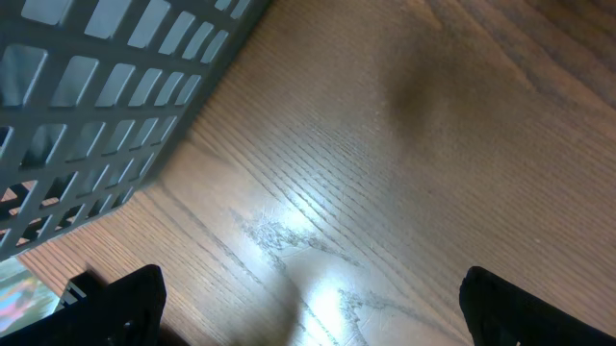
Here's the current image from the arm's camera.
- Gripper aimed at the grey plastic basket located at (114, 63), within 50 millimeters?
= No.
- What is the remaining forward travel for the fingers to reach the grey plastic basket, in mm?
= 82
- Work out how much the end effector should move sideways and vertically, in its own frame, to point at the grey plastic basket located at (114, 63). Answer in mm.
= 91 left; 55 up
